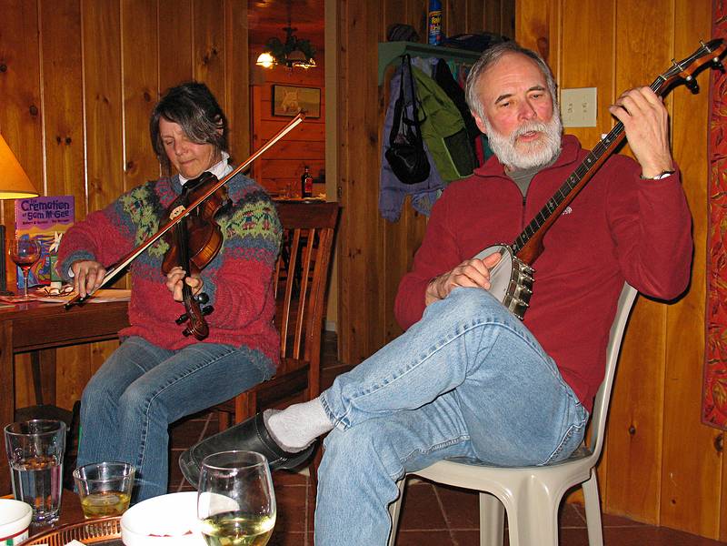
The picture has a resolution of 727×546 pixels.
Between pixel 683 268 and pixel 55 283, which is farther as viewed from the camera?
pixel 55 283

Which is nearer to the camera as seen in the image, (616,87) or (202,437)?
(616,87)

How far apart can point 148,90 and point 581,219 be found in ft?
6.46

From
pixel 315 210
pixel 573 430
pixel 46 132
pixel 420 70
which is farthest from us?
pixel 420 70

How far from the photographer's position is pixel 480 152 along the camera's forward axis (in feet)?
13.6

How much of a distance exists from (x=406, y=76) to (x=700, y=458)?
8.56ft

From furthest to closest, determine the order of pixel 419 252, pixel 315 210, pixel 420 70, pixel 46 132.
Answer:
pixel 420 70 → pixel 46 132 → pixel 315 210 → pixel 419 252

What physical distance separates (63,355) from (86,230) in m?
0.80

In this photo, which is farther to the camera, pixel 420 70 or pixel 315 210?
pixel 420 70

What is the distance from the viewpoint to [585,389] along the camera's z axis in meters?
1.54

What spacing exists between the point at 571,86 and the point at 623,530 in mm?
1283

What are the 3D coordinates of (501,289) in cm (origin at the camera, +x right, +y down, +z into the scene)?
(28, 3, 155)

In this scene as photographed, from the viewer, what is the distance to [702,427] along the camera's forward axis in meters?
2.01

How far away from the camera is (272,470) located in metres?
1.50

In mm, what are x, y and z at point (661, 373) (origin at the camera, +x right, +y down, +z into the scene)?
(828, 279, 2088)

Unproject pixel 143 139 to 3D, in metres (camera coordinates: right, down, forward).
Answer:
(-0.87, -0.53, 2.97)

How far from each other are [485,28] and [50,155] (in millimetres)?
3090

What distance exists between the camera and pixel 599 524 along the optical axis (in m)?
1.55

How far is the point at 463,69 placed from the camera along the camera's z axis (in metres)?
4.23

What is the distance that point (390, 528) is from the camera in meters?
1.33

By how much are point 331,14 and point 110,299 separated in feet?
8.63

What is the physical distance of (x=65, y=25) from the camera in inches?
108

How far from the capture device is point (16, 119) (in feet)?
8.70
